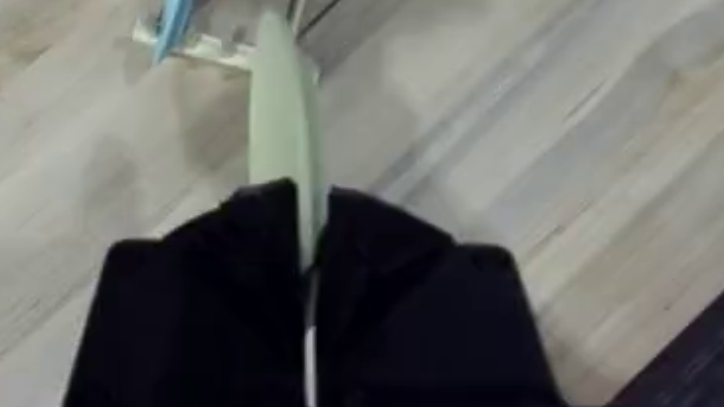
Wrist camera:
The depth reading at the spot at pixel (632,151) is 21.3 in.
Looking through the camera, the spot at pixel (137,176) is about 18.9 in away.
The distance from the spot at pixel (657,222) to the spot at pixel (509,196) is 4.5 in.
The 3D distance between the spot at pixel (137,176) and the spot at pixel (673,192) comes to 15.1 in.
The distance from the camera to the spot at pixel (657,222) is 21.6 in.
